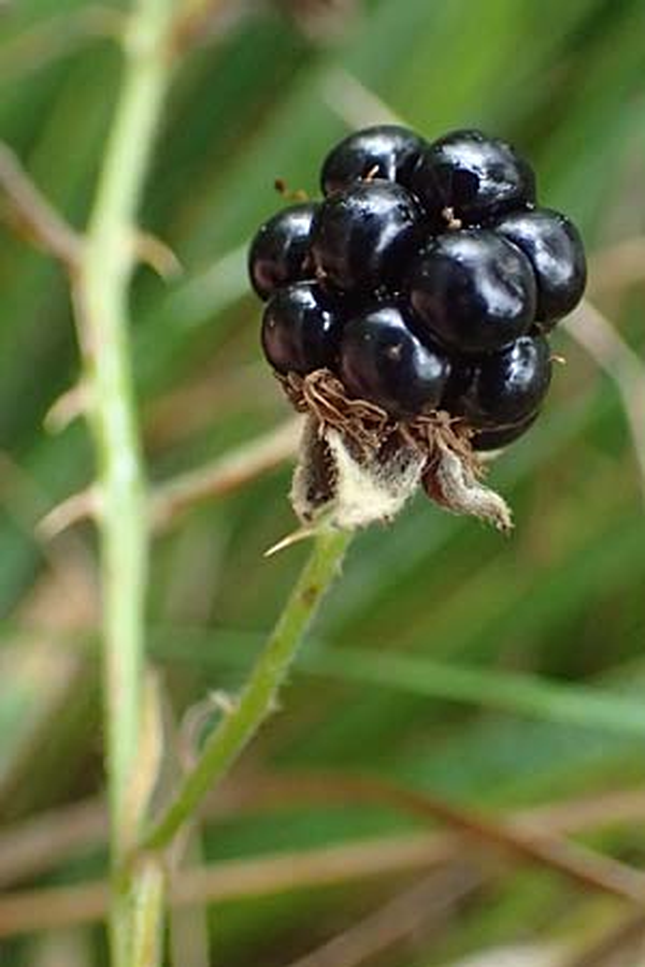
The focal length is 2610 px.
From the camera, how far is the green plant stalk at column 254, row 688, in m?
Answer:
0.11 m
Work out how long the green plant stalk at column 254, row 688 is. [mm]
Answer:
16 mm
